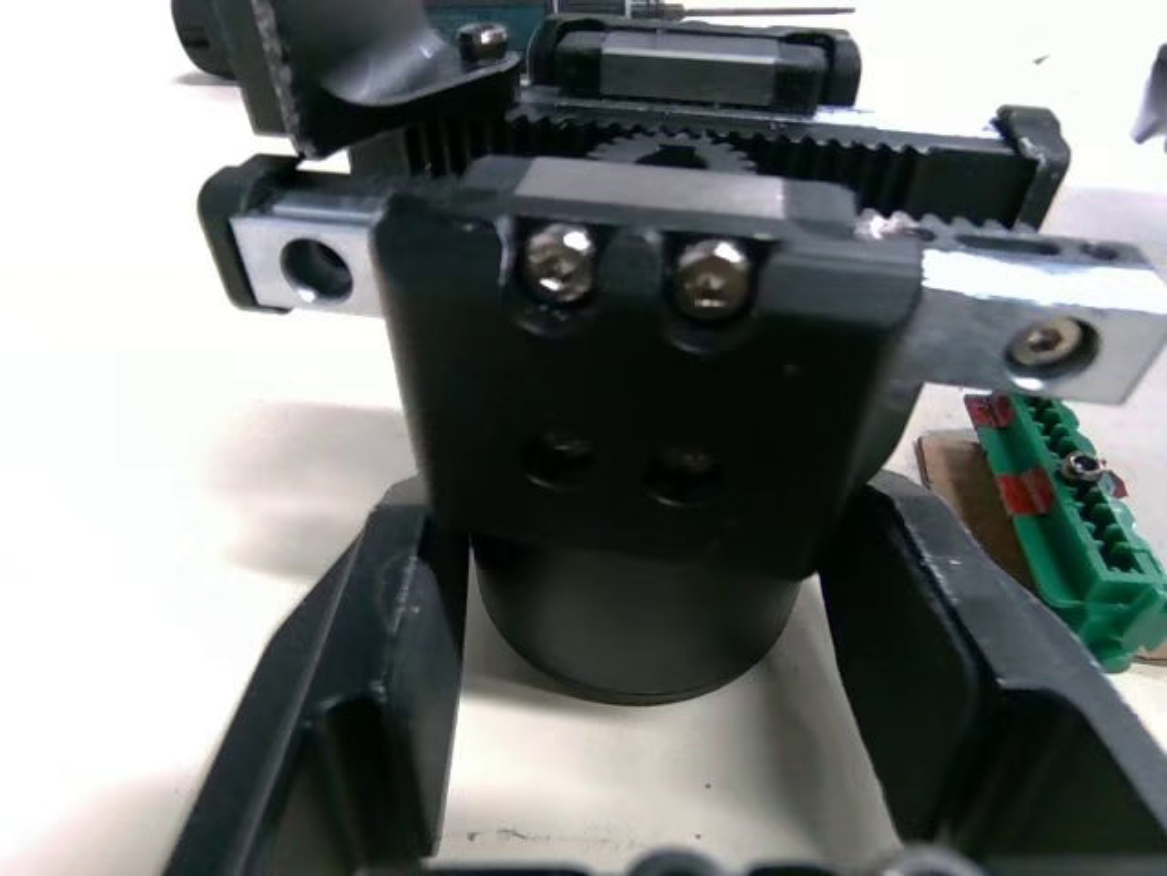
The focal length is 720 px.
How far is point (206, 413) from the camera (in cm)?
13.0
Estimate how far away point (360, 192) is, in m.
0.07
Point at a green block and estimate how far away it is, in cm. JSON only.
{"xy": [1096, 573], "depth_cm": 9.0}
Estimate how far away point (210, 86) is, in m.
0.28
